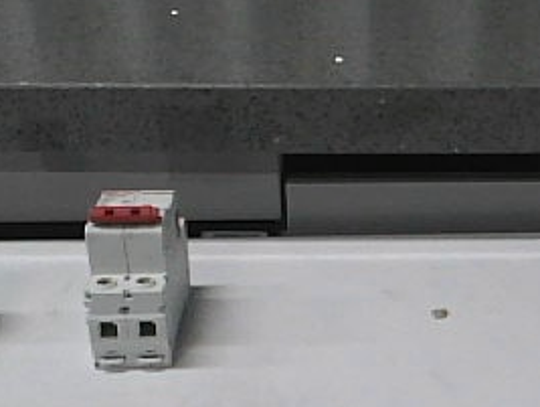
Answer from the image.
The depth of the spot at (308, 183) is 58.1 centimetres.
The spot at (231, 288) has a depth from the camera of 53.7 centimetres.
Along the camera's viewing axis, the spot at (265, 84) is 53.9 centimetres out.
From the viewpoint of this photo, the spot at (85, 264) is 56.8 centimetres away.
Straight-line distance, the spot at (460, 290) to the spot at (59, 142): 22.9 centimetres.
From the viewpoint of this photo, the spot at (59, 142) is 55.1 centimetres away.
